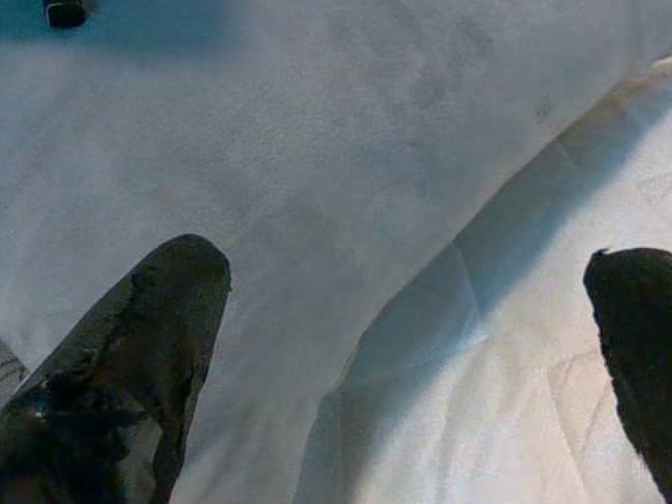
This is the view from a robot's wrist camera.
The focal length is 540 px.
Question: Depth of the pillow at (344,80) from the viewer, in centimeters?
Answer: Roughly 21.8 cm from the viewpoint.

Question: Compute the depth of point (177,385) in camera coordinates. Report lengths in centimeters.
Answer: Close to 7.5 cm.

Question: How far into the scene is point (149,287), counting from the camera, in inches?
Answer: Around 3.2 in.

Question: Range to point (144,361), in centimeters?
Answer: Point (144,361) sits about 6.9 cm away.

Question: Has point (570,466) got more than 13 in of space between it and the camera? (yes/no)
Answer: no

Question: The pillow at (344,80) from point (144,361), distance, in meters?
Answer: My estimate is 0.173 m.

